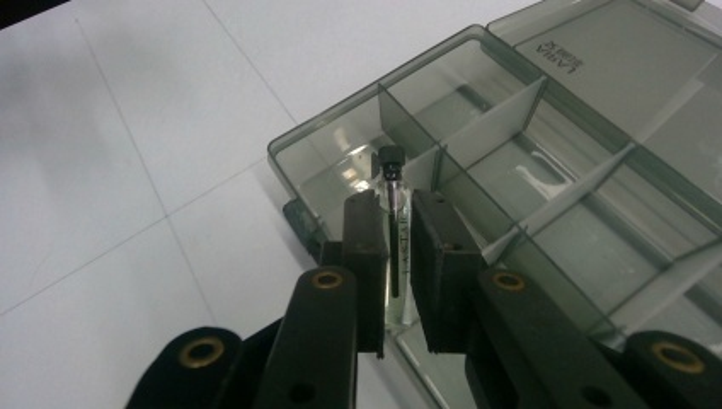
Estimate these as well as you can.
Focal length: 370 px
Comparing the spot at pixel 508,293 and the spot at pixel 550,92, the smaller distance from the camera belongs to the spot at pixel 508,293.
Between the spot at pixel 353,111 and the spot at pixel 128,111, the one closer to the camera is the spot at pixel 353,111.
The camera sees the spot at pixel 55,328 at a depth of 189 mm.
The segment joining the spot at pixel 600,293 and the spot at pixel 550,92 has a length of 97 mm.
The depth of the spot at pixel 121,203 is 218 mm.
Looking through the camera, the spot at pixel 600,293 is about 167 mm away.
